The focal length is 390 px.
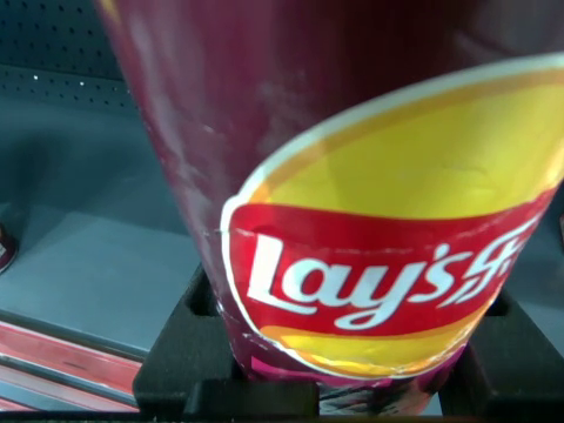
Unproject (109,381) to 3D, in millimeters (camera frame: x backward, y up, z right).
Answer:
(-338, -145, -146)

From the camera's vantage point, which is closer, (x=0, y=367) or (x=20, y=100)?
(x=0, y=367)

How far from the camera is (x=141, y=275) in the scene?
357mm

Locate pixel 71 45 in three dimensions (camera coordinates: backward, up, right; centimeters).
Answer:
(-46.8, 19.7, -24.8)

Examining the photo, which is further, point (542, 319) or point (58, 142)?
point (58, 142)

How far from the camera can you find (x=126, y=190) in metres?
0.422

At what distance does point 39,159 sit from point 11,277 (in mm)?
159

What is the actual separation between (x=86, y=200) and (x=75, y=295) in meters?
0.112

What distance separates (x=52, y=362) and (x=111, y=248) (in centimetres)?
11.1

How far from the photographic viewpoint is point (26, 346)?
35.7cm

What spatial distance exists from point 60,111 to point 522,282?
1.856 feet

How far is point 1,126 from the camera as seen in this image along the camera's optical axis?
51.2cm

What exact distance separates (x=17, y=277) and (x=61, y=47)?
0.277m

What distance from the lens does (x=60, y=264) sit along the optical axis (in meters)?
0.377

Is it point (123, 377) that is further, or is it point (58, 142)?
point (58, 142)

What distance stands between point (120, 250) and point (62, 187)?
4.85 inches

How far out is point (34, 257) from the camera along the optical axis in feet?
1.263

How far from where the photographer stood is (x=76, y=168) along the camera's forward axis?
0.453 metres

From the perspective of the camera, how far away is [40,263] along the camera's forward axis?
380mm

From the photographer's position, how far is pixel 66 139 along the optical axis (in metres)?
0.485

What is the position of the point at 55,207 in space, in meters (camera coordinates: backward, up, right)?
(-0.421, 0.005, -0.238)
